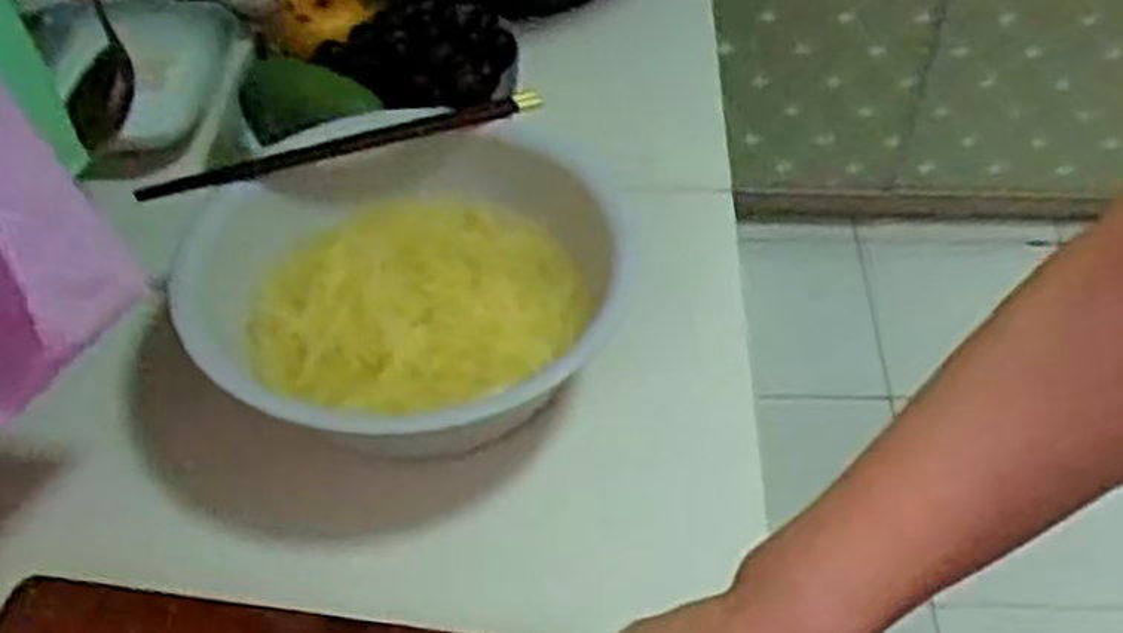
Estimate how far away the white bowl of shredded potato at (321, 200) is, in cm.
64.8
